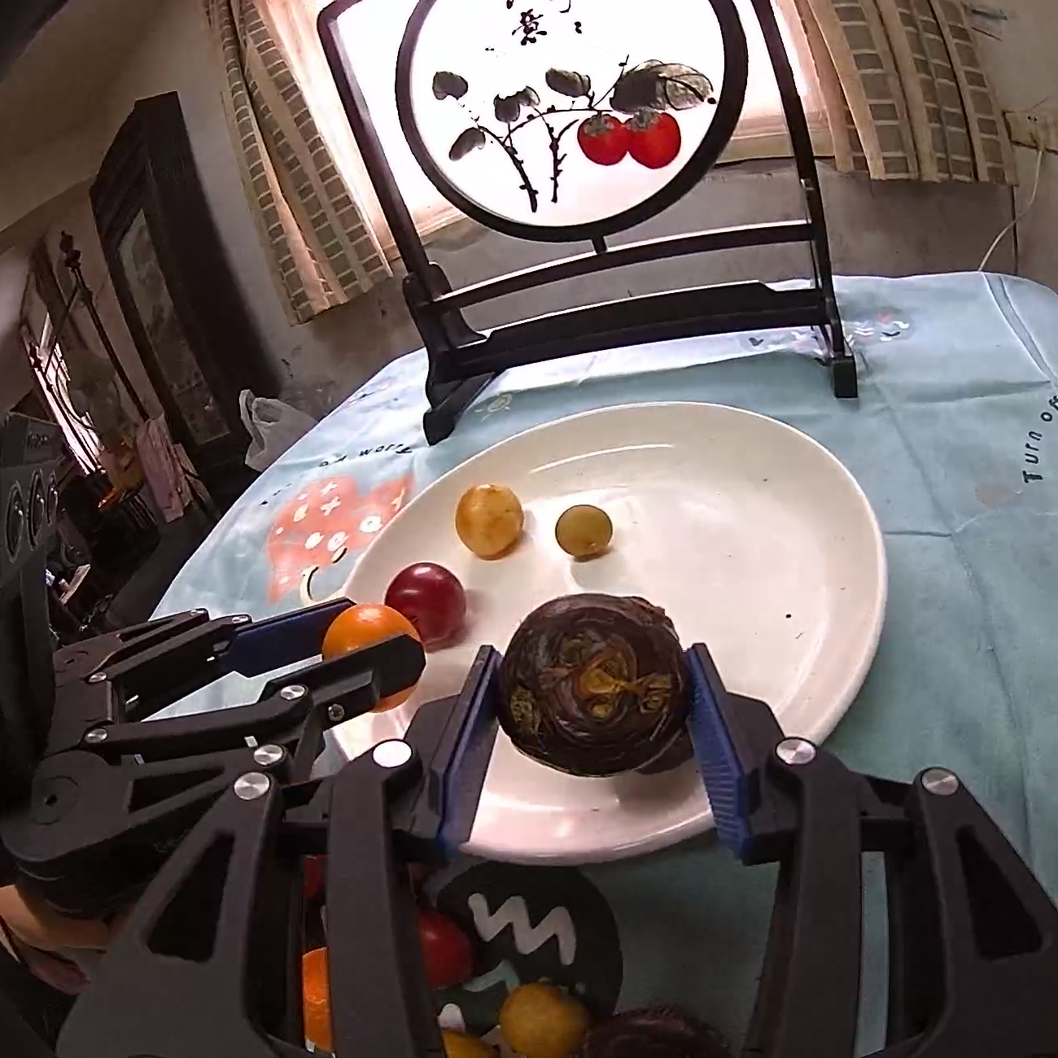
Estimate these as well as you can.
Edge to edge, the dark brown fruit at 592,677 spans 4.2 centimeters.
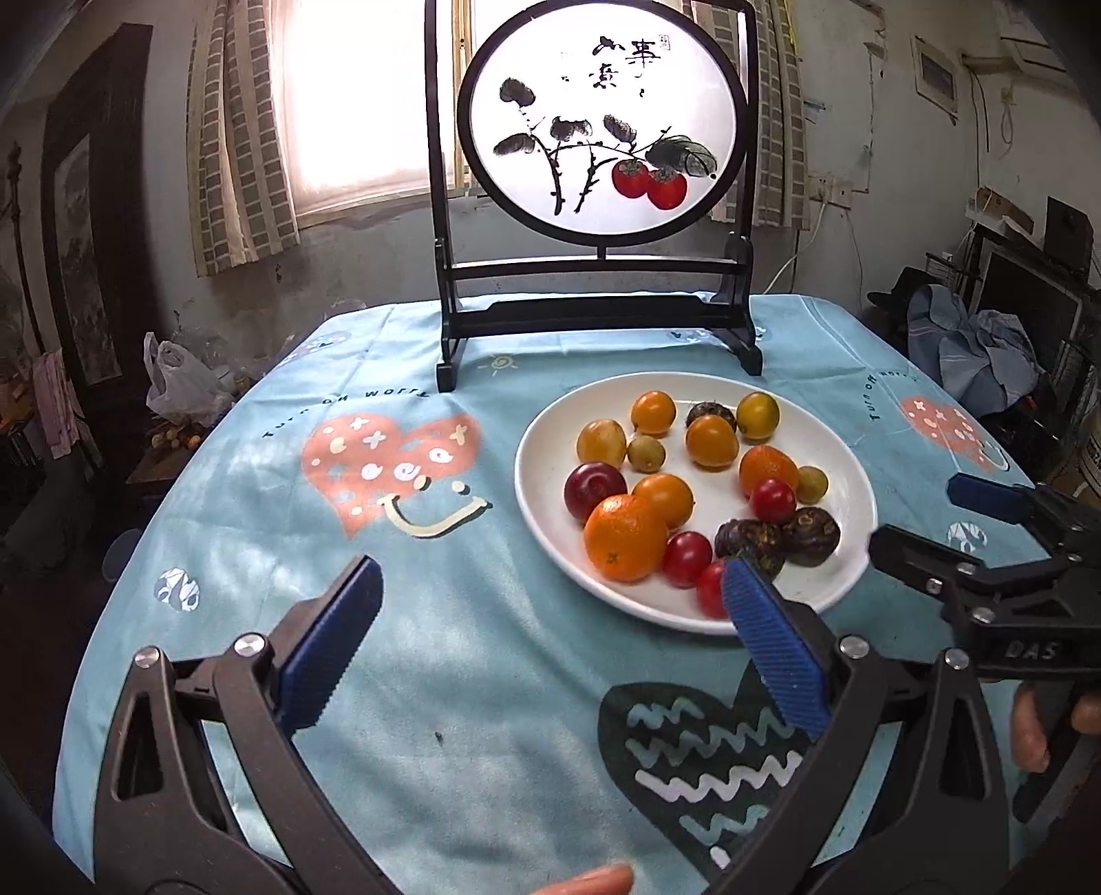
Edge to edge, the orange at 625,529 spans 4.4 centimeters.
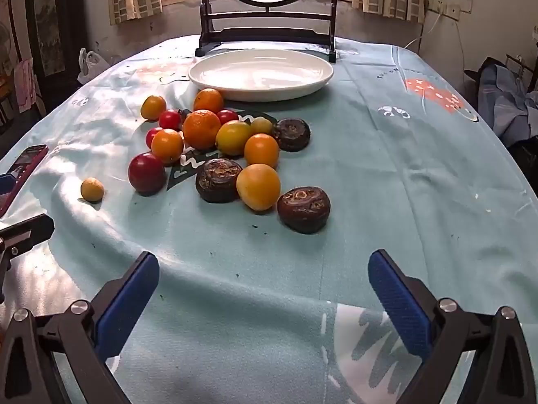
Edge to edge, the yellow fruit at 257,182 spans 3.6 centimeters.
